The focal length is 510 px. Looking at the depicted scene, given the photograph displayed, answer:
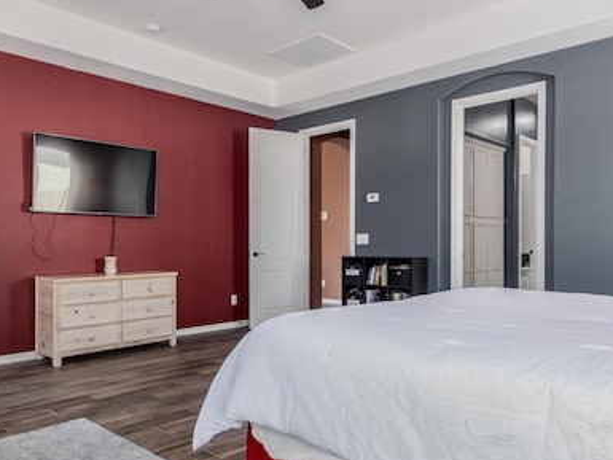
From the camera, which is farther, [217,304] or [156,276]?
[217,304]

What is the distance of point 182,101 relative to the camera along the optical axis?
18.1 feet

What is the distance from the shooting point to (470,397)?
1.17 m

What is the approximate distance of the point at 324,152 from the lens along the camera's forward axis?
330 inches

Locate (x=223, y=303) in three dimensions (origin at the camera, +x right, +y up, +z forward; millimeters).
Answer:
(-957, -848, 5871)

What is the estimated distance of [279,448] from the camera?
5.36 feet

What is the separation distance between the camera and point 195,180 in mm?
5634

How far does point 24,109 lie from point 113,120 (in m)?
0.80

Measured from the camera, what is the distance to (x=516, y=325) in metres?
1.79

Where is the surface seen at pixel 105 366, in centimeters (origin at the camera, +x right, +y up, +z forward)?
(-161, -110, 406)

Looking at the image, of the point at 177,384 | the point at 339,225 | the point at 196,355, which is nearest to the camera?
the point at 177,384

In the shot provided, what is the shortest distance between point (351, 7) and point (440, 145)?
154 centimetres

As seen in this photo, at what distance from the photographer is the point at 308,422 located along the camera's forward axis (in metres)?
1.51

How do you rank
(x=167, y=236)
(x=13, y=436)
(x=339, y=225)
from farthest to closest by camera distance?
1. (x=339, y=225)
2. (x=167, y=236)
3. (x=13, y=436)

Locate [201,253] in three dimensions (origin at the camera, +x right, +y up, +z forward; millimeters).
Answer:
(-1170, -270, 5680)

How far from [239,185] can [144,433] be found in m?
3.81

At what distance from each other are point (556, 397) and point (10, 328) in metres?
4.42

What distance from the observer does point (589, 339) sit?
1.51m

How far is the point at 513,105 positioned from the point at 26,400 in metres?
5.96

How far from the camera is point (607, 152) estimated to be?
154 inches

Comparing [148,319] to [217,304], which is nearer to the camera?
[148,319]

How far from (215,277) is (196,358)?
1.55m
